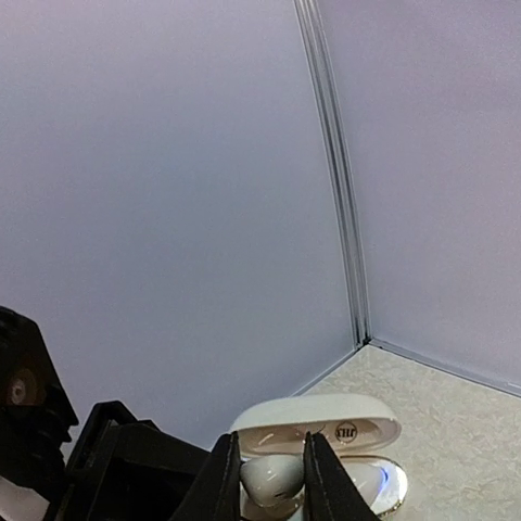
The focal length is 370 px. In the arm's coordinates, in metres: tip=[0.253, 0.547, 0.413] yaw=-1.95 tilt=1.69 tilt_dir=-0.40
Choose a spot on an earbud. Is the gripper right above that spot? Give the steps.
Earbud: at (270, 478)
Where the gripper would land: (272, 453)
Error right in the picture ~ -0.001 m
Error up in the picture ~ -0.007 m
Picture right, in the arm's axes = (cos(yaw), sin(yaw)) = (cos(-1.95), sin(-1.95)) = (-0.370, -0.929)
Picture up, in the arm's axes = (-sin(yaw), cos(yaw)) = (0.929, -0.370)
Move = error right * picture right + error up * picture up = -0.001 * (-0.370, -0.929) + (-0.007) * (0.929, -0.370) = (-0.006, 0.004) m
New position = tip + move = (0.253, 0.547) + (-0.006, 0.004) = (0.247, 0.551) m
Distance to move = sqrt((-0.006)**2 + 0.004**2) = 0.007 m
Lined up (within 0.02 m)? 0.007 < 0.02, so yes
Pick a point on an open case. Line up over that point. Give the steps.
Open case: at (319, 417)
Where the gripper would land: (272, 453)
Error right in the picture ~ 0.015 m
Error up in the picture ~ 0.012 m
Picture right, in the arm's axes = (cos(yaw), sin(yaw)) = (cos(-1.95), sin(-1.95)) = (-0.370, -0.929)
Picture up, in the arm's axes = (-sin(yaw), cos(yaw)) = (0.929, -0.370)
Move = error right * picture right + error up * picture up = 0.015 * (-0.370, -0.929) + 0.012 * (0.929, -0.370) = (0.006, -0.018) m
New position = tip + move = (0.253, 0.547) + (0.006, -0.018) = (0.259, 0.529) m
Distance to move = sqrt(0.006**2 + (-0.018)**2) = 0.019 m
Lined up already (within 0.02 m)? 0.019 < 0.02, so yes
